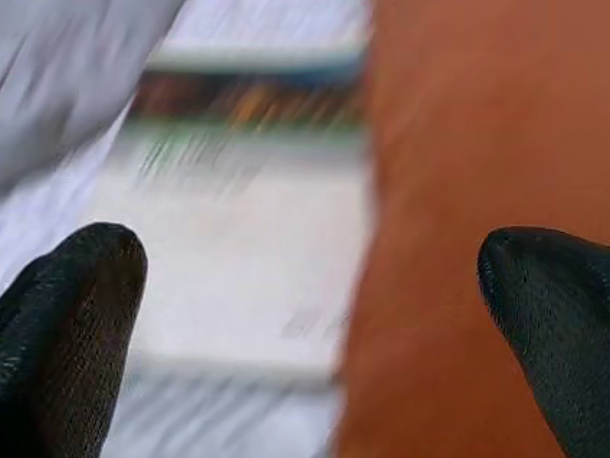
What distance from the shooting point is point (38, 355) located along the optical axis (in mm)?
62

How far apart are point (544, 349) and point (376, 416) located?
0.12 meters

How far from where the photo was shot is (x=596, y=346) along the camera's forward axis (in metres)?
0.07

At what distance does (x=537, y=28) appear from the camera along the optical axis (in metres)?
0.28

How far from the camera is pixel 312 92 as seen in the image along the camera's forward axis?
1.375 ft

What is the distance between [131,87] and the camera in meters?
0.44

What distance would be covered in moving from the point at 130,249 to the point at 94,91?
36.7 centimetres

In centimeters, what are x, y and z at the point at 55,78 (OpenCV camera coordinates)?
(-18.7, -11.3, 42.6)

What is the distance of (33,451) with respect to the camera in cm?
6.2

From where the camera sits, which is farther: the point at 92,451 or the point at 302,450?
the point at 302,450

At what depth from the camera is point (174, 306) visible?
0.32m

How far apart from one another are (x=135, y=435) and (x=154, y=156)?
183mm

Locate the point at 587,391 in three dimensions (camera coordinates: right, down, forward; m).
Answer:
(0.036, 0.021, 0.077)

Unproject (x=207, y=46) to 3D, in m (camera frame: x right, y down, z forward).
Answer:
(-0.080, -0.148, 0.469)

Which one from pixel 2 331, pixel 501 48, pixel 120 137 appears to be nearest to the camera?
pixel 2 331

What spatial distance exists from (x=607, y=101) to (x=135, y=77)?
0.33m

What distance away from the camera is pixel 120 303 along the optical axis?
0.09m

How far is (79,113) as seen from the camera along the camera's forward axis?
1.338 feet

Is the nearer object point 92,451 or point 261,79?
point 92,451

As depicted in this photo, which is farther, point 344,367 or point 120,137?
point 120,137

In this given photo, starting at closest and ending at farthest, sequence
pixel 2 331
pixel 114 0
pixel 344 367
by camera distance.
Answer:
1. pixel 2 331
2. pixel 344 367
3. pixel 114 0

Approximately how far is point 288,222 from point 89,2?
29.6 cm
